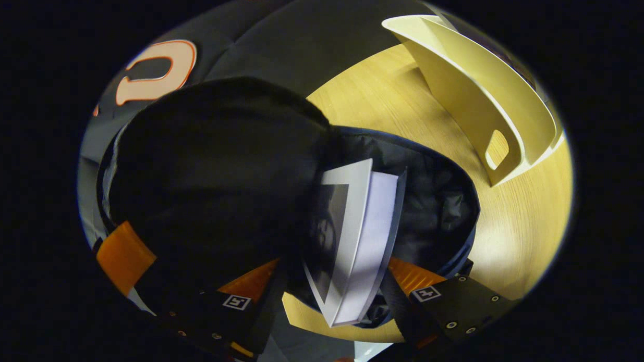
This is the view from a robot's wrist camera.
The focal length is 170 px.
Operator: Give the 3D distance separating the spot at pixel (365, 108) and the spot at pixel (328, 80). Tell me briefly.
Robot: That's roughly 21.8 centimetres.
Operator: Give the 3D distance separating the spot at pixel (431, 130) and the spot at pixel (323, 88). Tell me briefly.
Robot: That's roughly 35.2 centimetres.
Operator: Give the 3D distance separating the spot at pixel (254, 69) and the spot at pixel (384, 115). Tell me briefly.
Robot: That's roughly 35.5 centimetres.
Operator: What distance is the spot at pixel (323, 88) from the camera at? Tell me briefly.
Robot: It's about 43.0 centimetres away.
Operator: Compute the depth of the spot at pixel (254, 69) in camera coordinates. Tell me briefly.
Robot: The camera is 32.1 centimetres from the spot at pixel (254, 69).
Operator: The spot at pixel (328, 80) is how far from the camera? Tell me briefly.
Robot: 42.8 centimetres from the camera.
